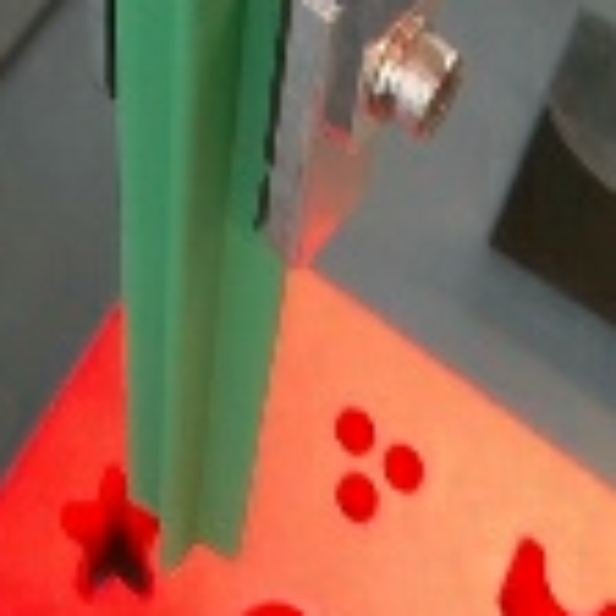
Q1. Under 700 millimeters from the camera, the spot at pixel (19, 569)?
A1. Yep.

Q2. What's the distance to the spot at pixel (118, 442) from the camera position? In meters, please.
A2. About 0.311 meters.

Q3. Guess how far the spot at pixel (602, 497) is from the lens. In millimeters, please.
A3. About 334 millimeters.

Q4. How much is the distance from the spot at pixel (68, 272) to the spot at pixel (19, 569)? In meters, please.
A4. About 0.135 meters.

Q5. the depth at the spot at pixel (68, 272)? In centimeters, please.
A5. About 39.4 centimeters.

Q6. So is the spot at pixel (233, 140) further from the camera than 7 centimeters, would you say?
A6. Yep.

